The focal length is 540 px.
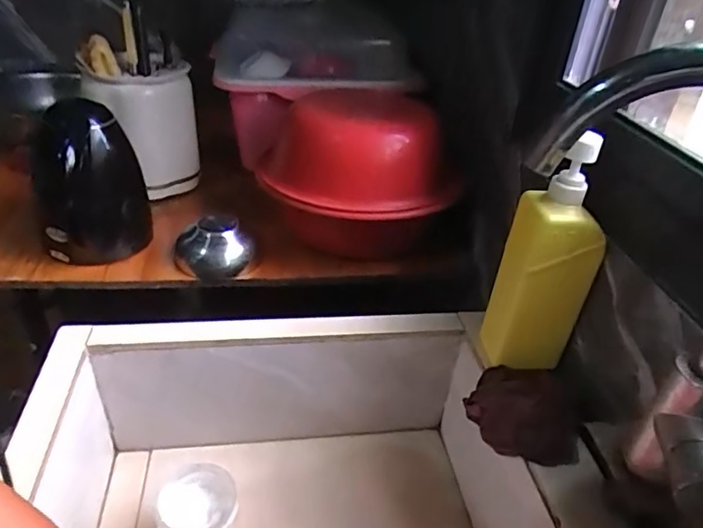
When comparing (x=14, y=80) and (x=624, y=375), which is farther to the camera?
(x=14, y=80)

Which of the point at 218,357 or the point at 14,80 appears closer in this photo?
the point at 218,357

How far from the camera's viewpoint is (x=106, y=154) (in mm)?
765

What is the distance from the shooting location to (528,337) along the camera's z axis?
0.633 metres

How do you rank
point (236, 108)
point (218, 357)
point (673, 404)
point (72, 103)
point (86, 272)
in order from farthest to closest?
point (236, 108) > point (86, 272) > point (72, 103) > point (218, 357) > point (673, 404)

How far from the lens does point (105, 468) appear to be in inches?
26.59

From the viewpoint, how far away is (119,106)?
874 millimetres

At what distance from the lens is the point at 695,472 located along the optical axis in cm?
36.2

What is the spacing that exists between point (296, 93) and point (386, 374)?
45.6cm

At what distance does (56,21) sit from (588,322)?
1233mm

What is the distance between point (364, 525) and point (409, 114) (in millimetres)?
549

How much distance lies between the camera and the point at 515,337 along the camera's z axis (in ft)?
2.076

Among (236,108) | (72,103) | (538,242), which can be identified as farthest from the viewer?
(236,108)

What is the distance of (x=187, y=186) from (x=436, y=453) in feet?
1.888

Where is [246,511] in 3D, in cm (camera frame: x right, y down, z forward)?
(-13.4, 31.7, 69.3)

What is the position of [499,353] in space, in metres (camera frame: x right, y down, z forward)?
(0.180, 0.109, 0.654)

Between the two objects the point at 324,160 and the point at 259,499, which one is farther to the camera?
the point at 324,160

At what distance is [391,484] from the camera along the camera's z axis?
2.364 ft

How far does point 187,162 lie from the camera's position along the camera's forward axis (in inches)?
39.39

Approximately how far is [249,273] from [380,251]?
0.215 metres

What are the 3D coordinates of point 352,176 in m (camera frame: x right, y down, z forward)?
(0.001, -0.127, 0.788)

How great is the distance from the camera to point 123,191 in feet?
2.632

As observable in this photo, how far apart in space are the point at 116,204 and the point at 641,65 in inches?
27.50
